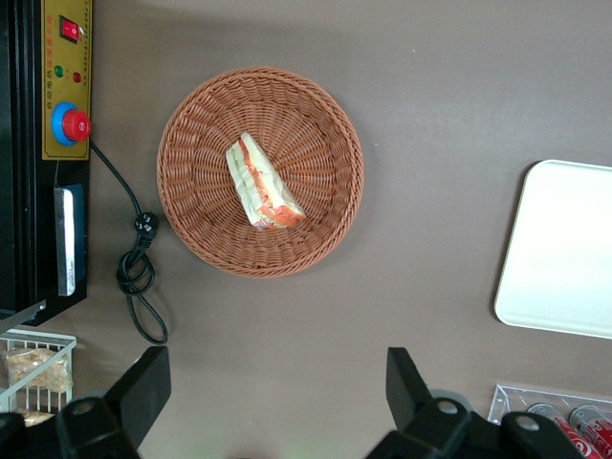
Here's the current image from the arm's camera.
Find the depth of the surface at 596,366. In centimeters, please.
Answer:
Approximately 60.9 centimeters.
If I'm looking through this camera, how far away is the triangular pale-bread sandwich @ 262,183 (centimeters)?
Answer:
Roughly 47.3 centimeters from the viewpoint.
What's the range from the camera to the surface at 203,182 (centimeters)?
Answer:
56.5 centimeters or so.
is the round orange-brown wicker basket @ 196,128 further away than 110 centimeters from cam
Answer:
No
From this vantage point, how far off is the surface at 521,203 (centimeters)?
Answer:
I'd say 55.7 centimeters.
